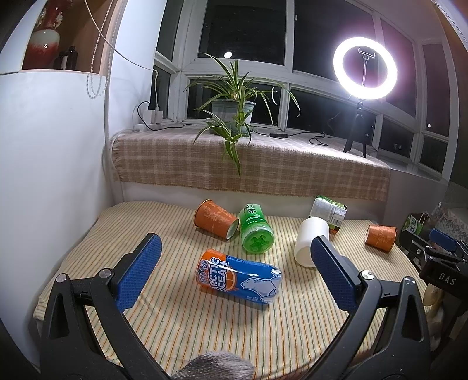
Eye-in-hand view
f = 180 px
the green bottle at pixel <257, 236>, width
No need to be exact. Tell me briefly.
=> Around 0.06 m across.
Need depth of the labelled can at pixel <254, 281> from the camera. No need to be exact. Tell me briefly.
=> Roughly 0.22 m from the viewpoint.
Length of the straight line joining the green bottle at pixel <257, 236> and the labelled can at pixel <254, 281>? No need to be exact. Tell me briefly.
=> Just about 0.12 m.
